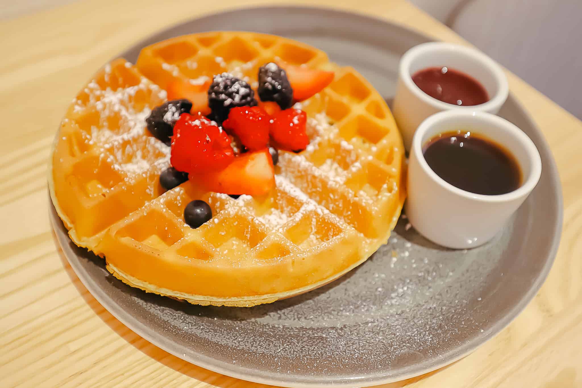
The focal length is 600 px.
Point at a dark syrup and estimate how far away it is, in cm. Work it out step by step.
Position in the image: (473, 163)
Endpoints: (425, 145), (520, 181)
Span in the image = √((520 − 425)² + (181 − 145)²) = 102 px
Real span ≈ 5.3 cm
Depth = focal length × real span ÷ span in the image = 600 × 5.3 ÷ 102 = 31.2 cm
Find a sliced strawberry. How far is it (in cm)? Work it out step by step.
Position in the image: (241, 176)
Endpoints: (196, 184), (273, 169)
Span in the image = √((273 − 196)² + (184 − 169)²) = 78 px
Real span ≈ 3.8 cm
Depth = focal length × real span ÷ span in the image = 600 × 3.8 ÷ 78 = 29.2 cm
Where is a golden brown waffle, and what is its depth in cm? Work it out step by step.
Position in the image: (247, 227)
Endpoints: (54, 171), (404, 192)
Span in the image = √((404 − 54)² + (192 − 171)²) = 351 px
Real span ≈ 17.5 cm
Depth = focal length × real span ÷ span in the image = 600 × 17.5 ÷ 351 = 29.9 cm
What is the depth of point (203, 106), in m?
0.32
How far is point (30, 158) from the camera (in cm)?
34.6
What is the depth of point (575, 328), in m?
0.29
